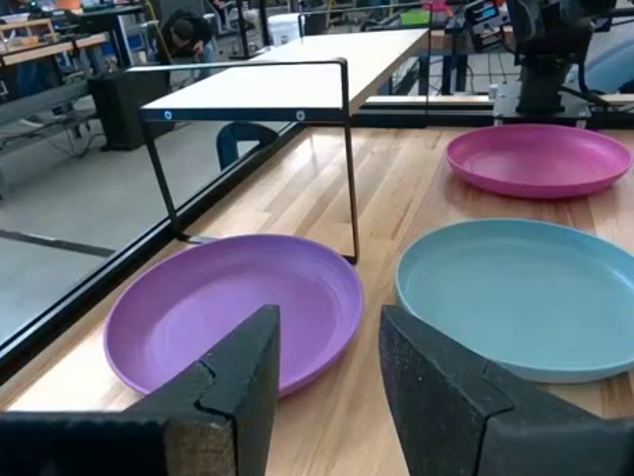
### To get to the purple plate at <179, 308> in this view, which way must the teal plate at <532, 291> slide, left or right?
left

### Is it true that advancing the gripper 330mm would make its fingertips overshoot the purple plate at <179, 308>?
yes

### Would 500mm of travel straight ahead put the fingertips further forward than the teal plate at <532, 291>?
yes

